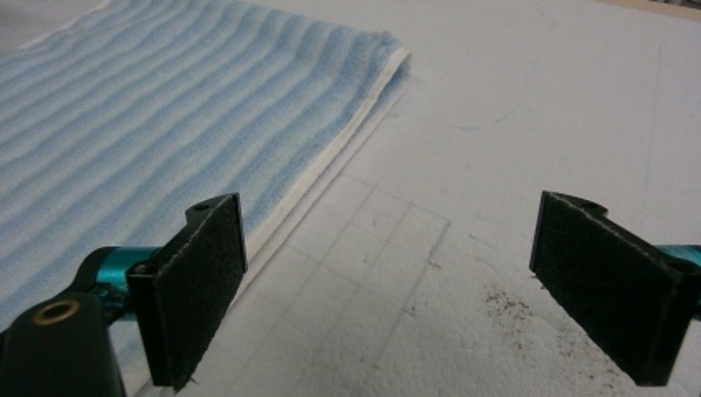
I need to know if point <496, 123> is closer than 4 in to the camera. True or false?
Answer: False.
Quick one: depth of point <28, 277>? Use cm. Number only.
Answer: 15
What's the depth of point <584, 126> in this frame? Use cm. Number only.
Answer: 20
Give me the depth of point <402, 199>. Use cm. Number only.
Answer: 17
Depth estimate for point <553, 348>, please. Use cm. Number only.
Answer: 13
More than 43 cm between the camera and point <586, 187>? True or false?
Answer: False.
